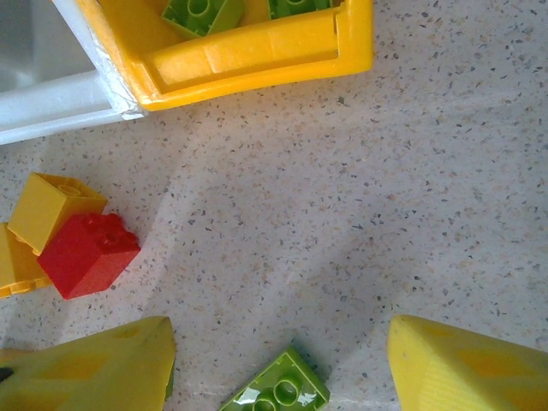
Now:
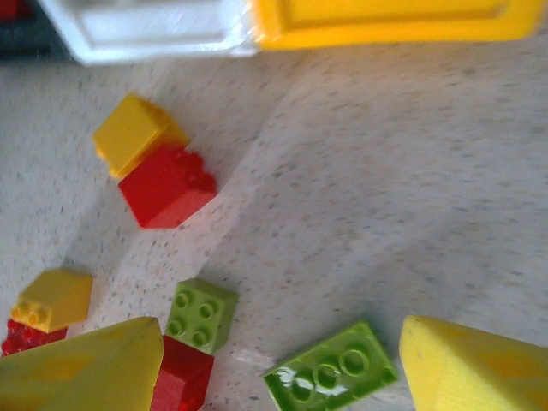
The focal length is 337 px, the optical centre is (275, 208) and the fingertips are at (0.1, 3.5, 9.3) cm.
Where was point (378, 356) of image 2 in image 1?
[307, 382]
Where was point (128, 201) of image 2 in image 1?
[49, 274]
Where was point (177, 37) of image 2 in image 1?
[70, 110]
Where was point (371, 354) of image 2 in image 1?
[301, 382]
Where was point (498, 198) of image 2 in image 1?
[387, 211]
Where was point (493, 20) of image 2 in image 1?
[336, 60]
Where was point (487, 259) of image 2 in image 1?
[388, 269]
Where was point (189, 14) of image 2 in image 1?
[73, 90]
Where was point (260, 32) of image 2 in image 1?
[142, 97]
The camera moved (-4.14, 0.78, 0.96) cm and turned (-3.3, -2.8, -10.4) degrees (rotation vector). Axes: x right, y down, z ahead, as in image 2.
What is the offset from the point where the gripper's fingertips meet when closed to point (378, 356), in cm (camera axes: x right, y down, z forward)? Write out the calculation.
Match in image 1: (307, 382)
Lens distortion: small
Without the rotation = (307, 382) rotated by (3.3, 2.8, 10.4) degrees = (293, 363)
Disparity in x = 293 - 378 = -85 px
Pixels from centre = 293 - 275 = 18 px
Depth = (focal length * move right - pixels from centre * move ahead) / disparity = (337 * (-4.14) - 18 * 0.96) / (-85) = (-1395.18 - 17.28) / (-85) = -1412.46 / (-85) = 16.6 cm
Right of the camera = (x - centre x) * depth / focal length = (378 - 275) * 16.6 / 337 = 5.1 cm
Down from the camera = (y - centre y) * depth / focal length = (356 - 208) * 16.6 / 337 = 7.3 cm
Offset = (right, down, depth) - fingertips = (5.1, 7.3, 16.6) - (0.1, 3.5, 9.3) = (5.0, 3.8, 7.3) cm
Between the fingers? no
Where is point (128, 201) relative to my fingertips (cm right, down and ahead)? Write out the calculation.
Match in image 1: (49, 274)
Lens distortion: small
Without the rotation = (49, 274) rotated by (3.3, 2.8, 10.4) degrees = (67, 214)
Disparity in x = 67 - 128 = -61 px
Pixels from centre = 67 - 275 = -208 px
Depth = (focal length * move right - pixels from centre * move ahead) / disparity = (337 * (-4.14) - (-208) * 0.96) / (-61) = (-1395.18 - (-199.68)) / (-61) = -1195.5 / (-61) = 19.6 cm
Right of the camera = (x - centre x) * depth / focal length = (128 - 275) * 19.6 / 337 = -8.5 cm
Down from the camera = (y - centre y) * depth / focal length = (201 - 208) * 19.6 / 337 = -0.4 cm
Offset = (right, down, depth) - fingertips = (-8.5, -0.4, 19.6) - (0.1, 3.5, 9.3) = (-8.6, -3.9, 10.3) cm
Between the fingers? no
